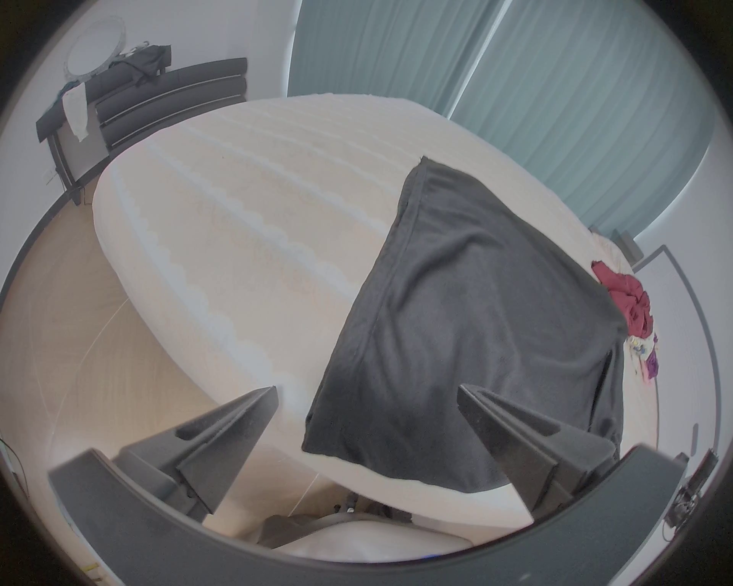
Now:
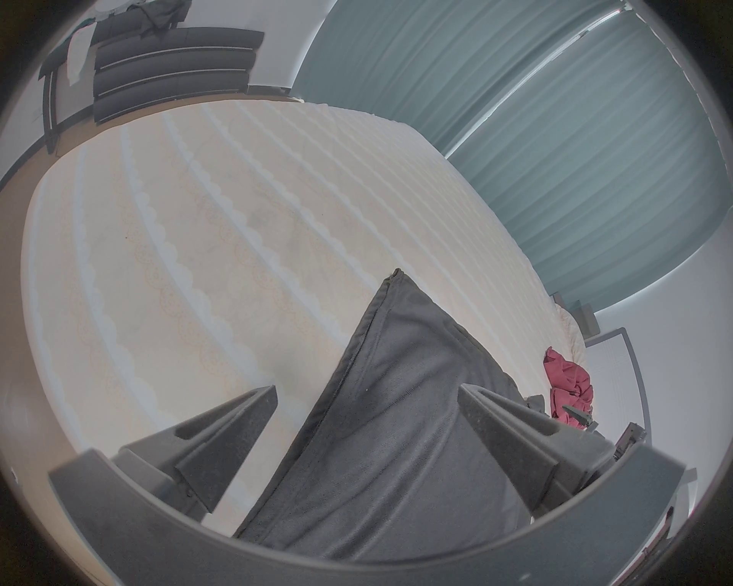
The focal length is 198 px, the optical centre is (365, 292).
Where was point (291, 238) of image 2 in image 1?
[346, 151]
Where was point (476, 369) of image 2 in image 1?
[521, 236]
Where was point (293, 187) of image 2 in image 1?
[335, 132]
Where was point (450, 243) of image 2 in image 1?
[468, 164]
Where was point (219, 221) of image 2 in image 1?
[292, 146]
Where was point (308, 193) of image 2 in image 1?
[346, 134]
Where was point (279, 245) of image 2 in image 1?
[339, 154]
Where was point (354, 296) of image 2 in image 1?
[402, 177]
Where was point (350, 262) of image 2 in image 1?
[392, 163]
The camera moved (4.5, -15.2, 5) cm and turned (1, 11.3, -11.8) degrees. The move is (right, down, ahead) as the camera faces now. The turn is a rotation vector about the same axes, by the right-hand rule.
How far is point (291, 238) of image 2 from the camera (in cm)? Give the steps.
In image 1: (346, 151)
Lens distortion: too large to triangulate
Estimated depth ≈ 20.2 cm
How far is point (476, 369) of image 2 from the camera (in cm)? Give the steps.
In image 1: (521, 236)
Lens distortion: too large to triangulate
Estimated depth ≈ 26.0 cm
